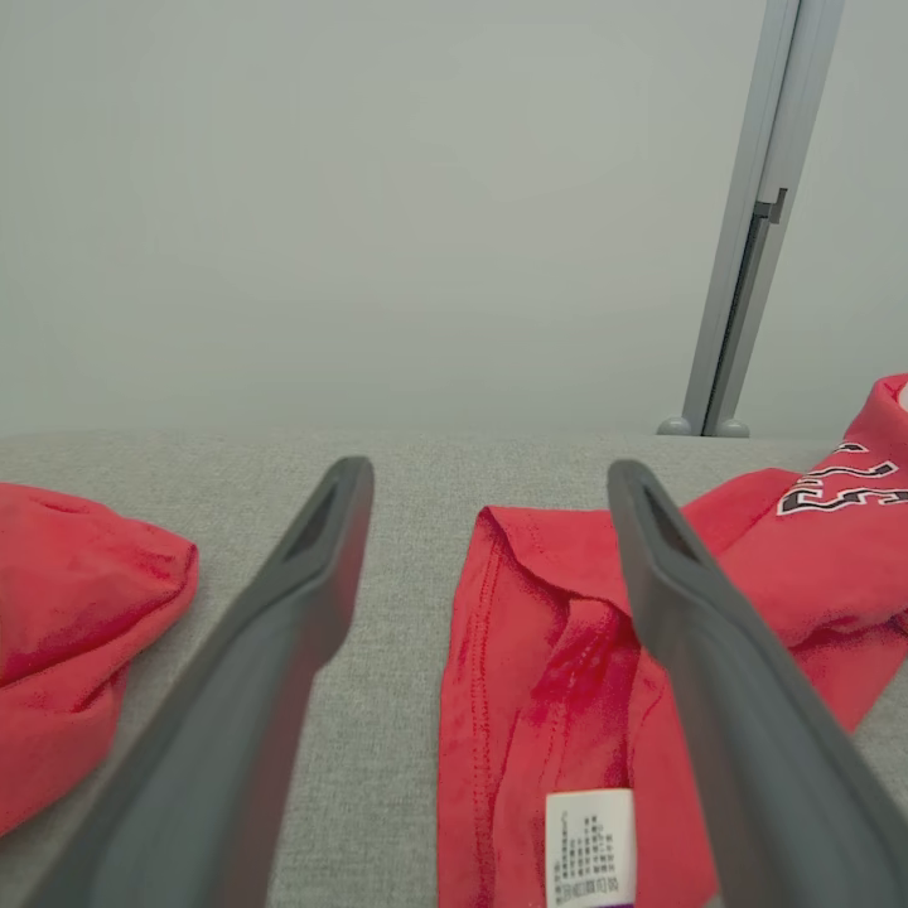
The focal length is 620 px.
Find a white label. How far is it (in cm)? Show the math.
Pixel: (590, 849)
Edges: (545, 848), (636, 848)
Span in pixels = 636 - 545 = 91 px
True span ≈ 2.5 cm
Depth = focal length · true span / span in pixels = 620 · 2.5 / 91 = 17.0 cm
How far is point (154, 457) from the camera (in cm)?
38.0
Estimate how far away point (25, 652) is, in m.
0.177
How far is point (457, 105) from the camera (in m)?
0.579
